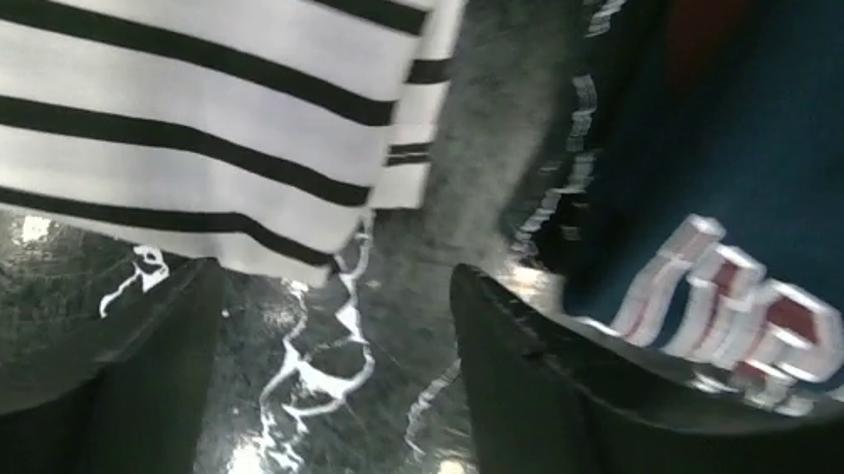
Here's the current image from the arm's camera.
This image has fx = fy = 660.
From where this photo was taken, how far away is the striped cloth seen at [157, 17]?
1) 27.3 cm
2) 12.4 cm
2
Check whether the end effector's approach axis comes within 3 cm of the striped cloth.
1) Yes
2) No
2
